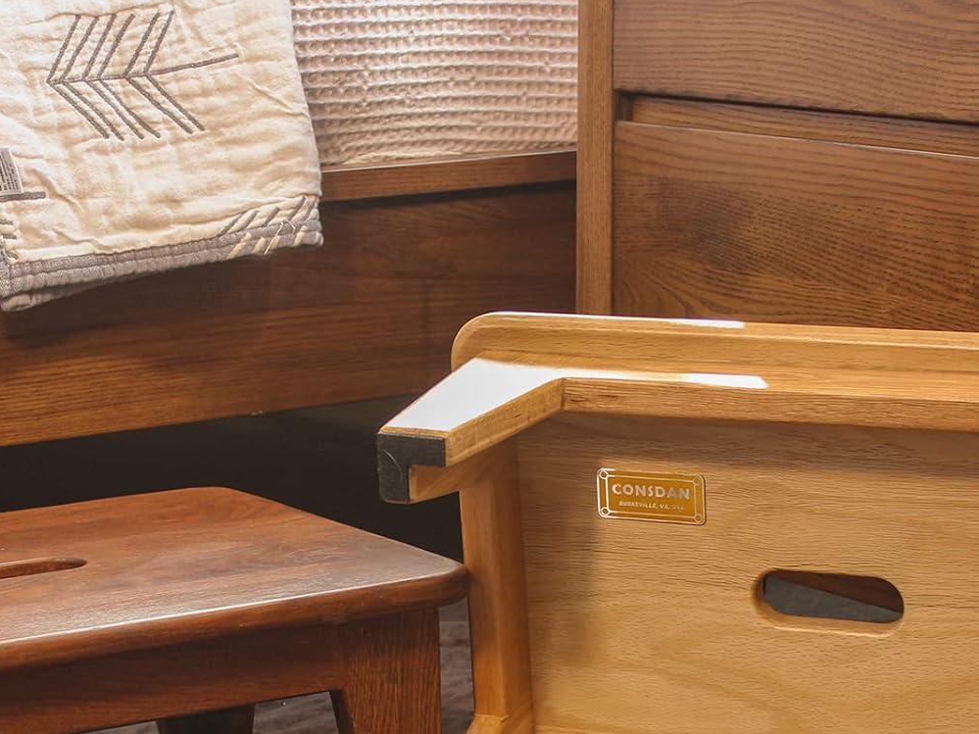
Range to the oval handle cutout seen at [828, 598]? 235 centimeters
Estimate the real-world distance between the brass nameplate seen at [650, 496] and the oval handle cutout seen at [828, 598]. 57 centimeters
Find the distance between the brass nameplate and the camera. 181 centimeters
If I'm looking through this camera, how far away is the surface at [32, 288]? 212 centimeters
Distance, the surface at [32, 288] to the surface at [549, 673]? 47 centimeters
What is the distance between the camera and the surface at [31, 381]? 220 centimeters
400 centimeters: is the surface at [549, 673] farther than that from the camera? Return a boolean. False
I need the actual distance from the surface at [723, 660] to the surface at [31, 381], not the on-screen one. 60 centimeters
